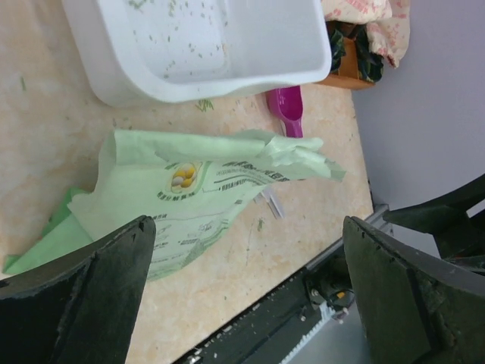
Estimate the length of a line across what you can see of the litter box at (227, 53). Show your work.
True span ≈ 31.1 cm
Opposite edges: (80, 53), (330, 53)
Apparent span = 330 − 80 = 250 px
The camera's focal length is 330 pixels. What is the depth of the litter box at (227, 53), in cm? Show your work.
Distance from the camera = focal length × true span / apparent span = 330 × 31.1 / 250 = 41.1 cm
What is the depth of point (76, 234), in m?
0.296
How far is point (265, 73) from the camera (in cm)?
50.4
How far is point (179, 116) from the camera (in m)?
0.450
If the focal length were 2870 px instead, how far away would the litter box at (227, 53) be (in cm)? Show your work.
Distance from the camera = focal length × true span / apparent span = 2870 × 31.1 / 250 = 357.0 cm
